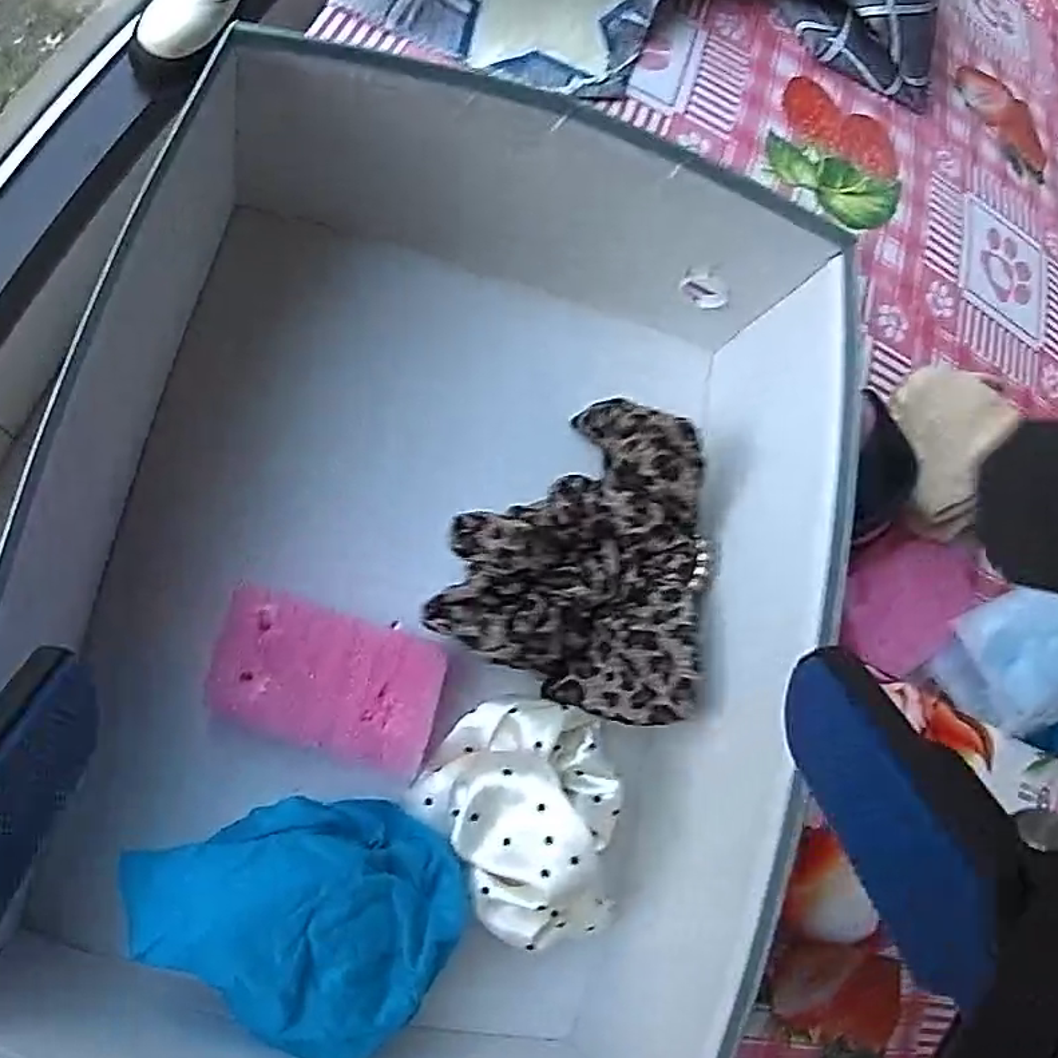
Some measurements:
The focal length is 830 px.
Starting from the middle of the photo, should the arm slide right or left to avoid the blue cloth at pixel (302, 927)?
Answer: Right
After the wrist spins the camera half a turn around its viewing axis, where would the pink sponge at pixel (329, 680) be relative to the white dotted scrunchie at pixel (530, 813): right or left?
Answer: Right
